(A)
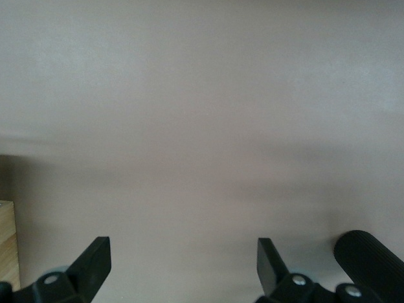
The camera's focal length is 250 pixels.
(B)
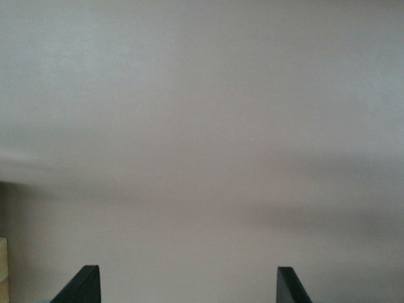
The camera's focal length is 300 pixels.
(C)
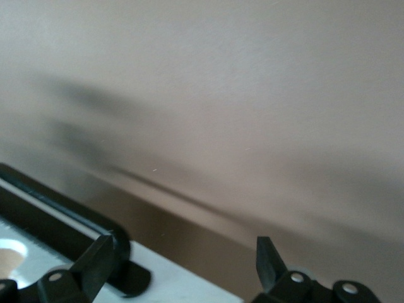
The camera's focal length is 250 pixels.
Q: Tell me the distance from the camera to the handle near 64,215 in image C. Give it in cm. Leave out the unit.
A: 20
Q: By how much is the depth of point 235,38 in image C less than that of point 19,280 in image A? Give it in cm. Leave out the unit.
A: 31
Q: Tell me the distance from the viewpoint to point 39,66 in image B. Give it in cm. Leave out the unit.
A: 46
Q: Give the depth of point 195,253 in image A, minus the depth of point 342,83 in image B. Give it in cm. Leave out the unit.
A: 13
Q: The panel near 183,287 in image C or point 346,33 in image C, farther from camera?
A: point 346,33 in image C
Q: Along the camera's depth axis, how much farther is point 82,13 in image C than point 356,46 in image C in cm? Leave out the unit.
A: 11
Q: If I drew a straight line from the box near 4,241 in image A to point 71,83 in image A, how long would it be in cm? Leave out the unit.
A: 36
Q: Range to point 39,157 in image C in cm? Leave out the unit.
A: 41
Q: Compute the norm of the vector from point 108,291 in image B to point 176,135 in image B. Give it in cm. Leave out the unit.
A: 30
